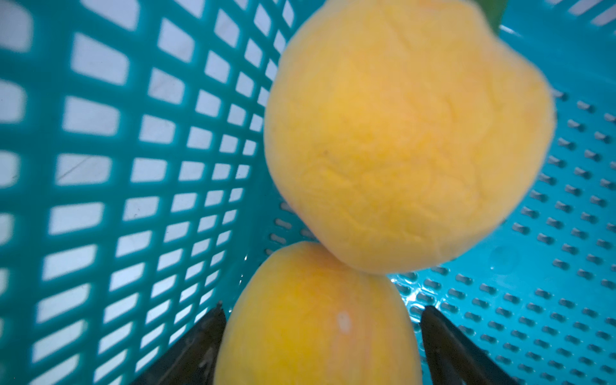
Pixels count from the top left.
how much sideways and how much vertical for the gripper to target the teal basket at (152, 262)
Answer in millimeters.
55 mm to the left and 36 mm up should do it.

